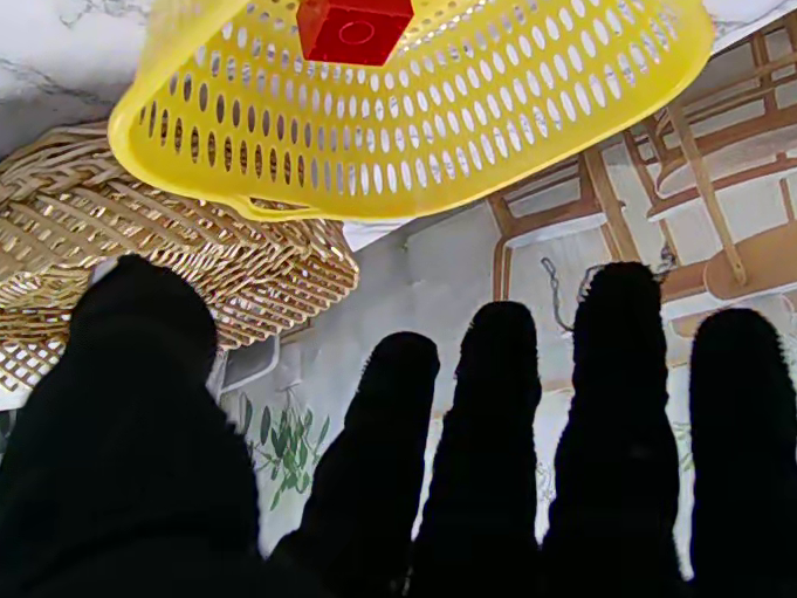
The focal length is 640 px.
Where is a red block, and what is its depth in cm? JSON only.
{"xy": [355, 11], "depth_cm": 21.4}
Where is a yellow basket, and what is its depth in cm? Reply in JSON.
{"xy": [557, 40], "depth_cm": 25.3}
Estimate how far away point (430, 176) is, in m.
0.287
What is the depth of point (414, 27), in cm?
26.4
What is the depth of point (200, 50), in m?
0.221
